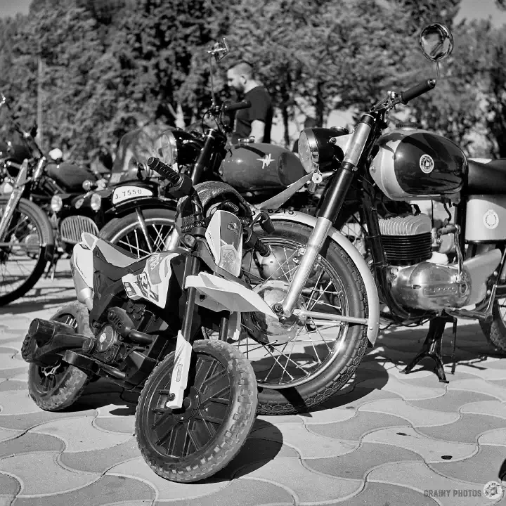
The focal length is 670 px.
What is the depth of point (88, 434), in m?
2.668
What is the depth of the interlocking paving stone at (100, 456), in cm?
243.8
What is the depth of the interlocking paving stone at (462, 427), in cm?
275.0
